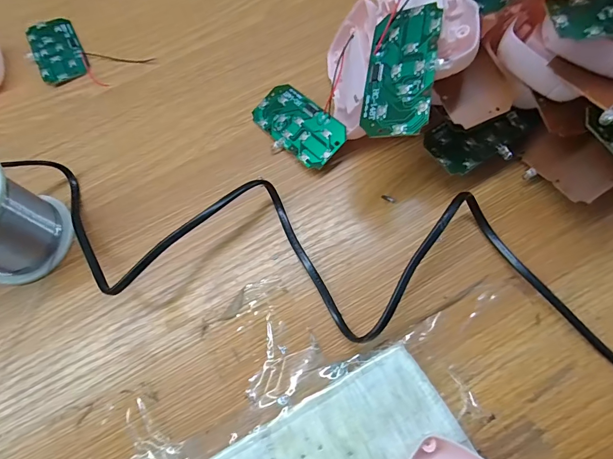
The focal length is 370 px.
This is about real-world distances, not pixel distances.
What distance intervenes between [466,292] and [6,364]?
0.920 feet

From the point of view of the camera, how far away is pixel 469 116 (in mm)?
211

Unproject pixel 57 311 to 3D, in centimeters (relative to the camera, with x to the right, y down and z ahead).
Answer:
(-15.6, 5.1, 23.4)

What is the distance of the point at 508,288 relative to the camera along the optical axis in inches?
8.76

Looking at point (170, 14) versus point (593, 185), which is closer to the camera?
point (593, 185)

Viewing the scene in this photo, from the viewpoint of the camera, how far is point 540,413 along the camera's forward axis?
198mm

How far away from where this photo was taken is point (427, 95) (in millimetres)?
189

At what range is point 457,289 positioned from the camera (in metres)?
0.224

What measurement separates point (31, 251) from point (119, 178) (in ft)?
0.237

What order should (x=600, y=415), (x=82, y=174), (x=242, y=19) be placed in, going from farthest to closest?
1. (x=242, y=19)
2. (x=82, y=174)
3. (x=600, y=415)

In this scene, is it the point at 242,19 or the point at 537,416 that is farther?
the point at 242,19

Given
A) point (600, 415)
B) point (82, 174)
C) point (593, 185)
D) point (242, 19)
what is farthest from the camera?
point (242, 19)

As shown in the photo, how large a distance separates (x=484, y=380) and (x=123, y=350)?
0.681 ft

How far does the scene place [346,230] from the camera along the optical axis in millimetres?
242

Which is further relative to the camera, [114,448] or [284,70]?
[284,70]

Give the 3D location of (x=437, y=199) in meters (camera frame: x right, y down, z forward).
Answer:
(0.087, -0.020, 0.246)

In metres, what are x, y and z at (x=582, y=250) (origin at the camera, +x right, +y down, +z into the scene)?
(0.170, 0.013, 0.230)

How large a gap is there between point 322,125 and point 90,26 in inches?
9.29

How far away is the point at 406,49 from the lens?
0.660 ft

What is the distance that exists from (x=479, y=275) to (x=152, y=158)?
23.6cm

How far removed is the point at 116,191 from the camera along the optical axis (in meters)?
0.263

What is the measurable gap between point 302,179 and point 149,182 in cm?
10.9

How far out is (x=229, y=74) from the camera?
0.296 metres
